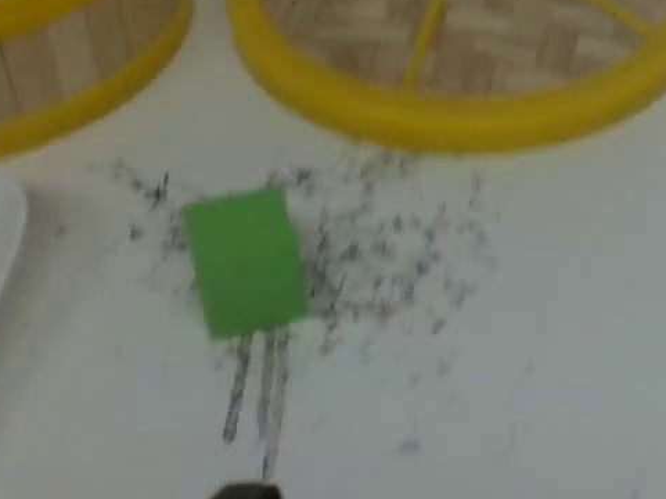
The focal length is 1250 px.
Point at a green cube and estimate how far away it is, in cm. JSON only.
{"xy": [238, 225], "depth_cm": 43.2}
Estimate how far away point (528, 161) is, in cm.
51.2
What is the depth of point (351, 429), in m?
0.411
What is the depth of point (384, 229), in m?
0.482
